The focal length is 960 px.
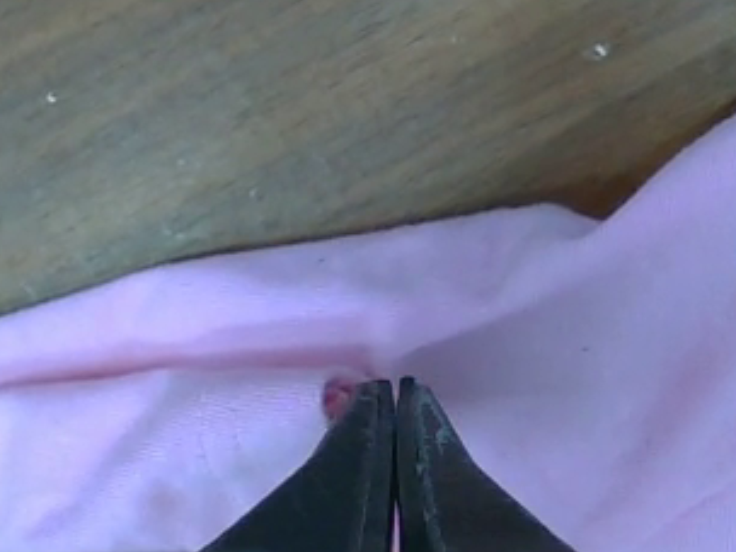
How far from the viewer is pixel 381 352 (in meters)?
0.167

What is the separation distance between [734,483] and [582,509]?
0.086ft

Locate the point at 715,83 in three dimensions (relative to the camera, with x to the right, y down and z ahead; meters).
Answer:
(0.058, -0.032, 0.158)

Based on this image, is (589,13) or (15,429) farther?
(15,429)

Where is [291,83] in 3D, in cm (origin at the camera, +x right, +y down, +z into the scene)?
(-1.4, -3.5, 17.3)

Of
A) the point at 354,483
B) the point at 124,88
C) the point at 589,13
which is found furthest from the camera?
the point at 124,88

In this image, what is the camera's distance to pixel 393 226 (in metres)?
0.175

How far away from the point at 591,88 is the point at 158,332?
9.0 centimetres

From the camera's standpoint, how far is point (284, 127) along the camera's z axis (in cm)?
17.5

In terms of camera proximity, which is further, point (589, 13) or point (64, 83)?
point (64, 83)

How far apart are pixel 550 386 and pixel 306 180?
0.058m

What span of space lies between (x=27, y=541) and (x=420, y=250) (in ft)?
0.313

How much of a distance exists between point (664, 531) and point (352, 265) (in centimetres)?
7.1

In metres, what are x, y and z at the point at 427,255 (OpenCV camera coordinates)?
(0.010, -0.003, 0.163)

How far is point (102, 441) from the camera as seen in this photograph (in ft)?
0.578

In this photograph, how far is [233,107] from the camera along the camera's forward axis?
0.176m

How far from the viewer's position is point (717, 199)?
0.141m

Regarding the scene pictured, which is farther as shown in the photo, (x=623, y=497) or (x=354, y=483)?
(x=623, y=497)

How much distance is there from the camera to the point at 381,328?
0.542ft

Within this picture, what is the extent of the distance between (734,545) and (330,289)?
8.3 cm

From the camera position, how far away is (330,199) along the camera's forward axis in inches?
6.95

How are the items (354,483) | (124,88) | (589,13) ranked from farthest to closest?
1. (124,88)
2. (589,13)
3. (354,483)

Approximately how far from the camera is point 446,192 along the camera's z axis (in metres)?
0.172
